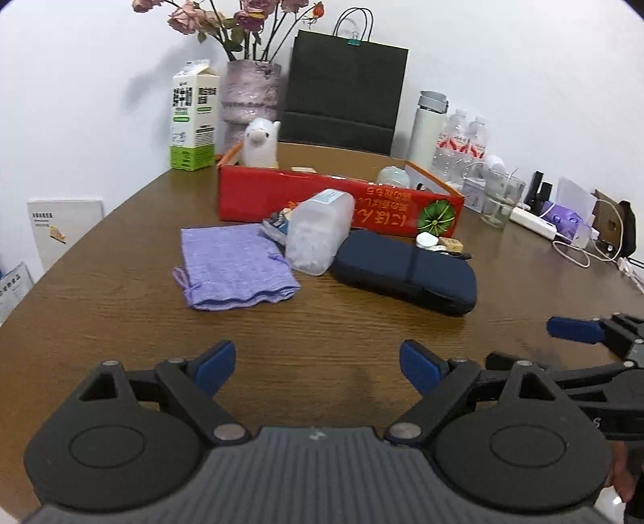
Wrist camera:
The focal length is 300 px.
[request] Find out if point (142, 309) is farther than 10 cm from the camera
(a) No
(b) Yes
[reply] b
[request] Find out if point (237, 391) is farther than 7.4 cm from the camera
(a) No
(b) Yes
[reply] b
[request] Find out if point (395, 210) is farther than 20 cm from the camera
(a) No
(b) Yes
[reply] b
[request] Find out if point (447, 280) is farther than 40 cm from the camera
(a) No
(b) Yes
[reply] a
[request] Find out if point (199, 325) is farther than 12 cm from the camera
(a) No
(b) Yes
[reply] b
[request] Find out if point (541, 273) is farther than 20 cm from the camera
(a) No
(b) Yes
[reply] b
